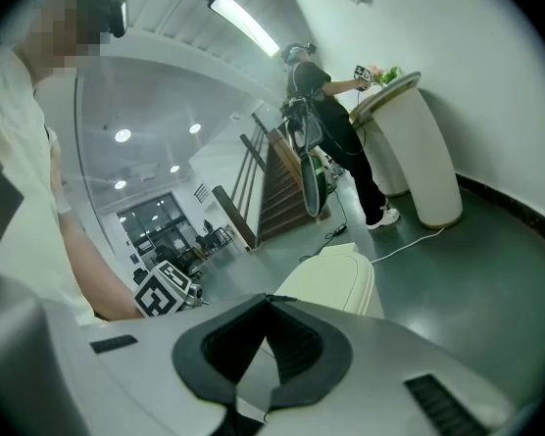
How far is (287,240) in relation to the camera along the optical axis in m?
2.092

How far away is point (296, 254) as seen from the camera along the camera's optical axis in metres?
1.534

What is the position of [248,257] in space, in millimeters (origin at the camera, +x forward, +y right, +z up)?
(2584, -432, -708)

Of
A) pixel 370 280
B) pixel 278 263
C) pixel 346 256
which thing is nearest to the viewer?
pixel 370 280

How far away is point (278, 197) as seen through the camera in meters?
3.014

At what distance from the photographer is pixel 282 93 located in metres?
3.002

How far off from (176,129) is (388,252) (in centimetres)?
657.2

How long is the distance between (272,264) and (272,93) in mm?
3501

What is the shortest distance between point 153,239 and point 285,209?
6.934 metres

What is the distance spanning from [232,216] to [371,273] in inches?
100.34

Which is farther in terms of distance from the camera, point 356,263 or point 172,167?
point 172,167

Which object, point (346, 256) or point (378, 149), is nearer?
point (346, 256)

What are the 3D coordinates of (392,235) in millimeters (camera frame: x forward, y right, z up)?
(846, 813, -112)

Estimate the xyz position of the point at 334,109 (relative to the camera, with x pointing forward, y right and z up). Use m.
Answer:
(0.769, 0.389, 0.674)

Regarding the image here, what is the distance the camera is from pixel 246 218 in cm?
294.3

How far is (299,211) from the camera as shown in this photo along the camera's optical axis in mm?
2338

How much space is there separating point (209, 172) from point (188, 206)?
502.2 centimetres

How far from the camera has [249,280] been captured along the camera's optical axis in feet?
5.506

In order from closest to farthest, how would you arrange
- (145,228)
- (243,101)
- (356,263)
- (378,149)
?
(356,263)
(378,149)
(243,101)
(145,228)

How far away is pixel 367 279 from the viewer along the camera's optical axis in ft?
0.806

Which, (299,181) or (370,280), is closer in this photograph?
(370,280)

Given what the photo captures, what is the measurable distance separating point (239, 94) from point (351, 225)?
20.010 ft

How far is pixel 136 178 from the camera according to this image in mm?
4906
